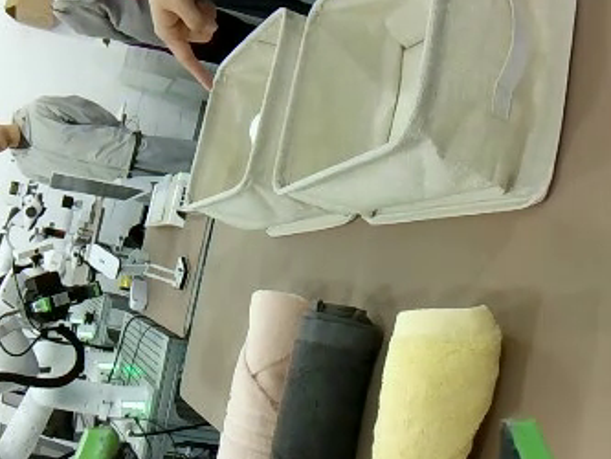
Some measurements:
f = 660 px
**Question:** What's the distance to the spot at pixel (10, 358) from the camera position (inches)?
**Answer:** 45.9

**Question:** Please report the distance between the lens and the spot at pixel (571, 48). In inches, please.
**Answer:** 19.2

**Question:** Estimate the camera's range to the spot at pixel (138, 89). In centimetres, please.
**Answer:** 440.7

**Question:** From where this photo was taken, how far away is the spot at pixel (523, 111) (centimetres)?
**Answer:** 46.9

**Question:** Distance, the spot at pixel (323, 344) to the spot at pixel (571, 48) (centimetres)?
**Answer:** 33.5

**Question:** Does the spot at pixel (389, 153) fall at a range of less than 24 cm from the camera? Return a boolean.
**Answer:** False

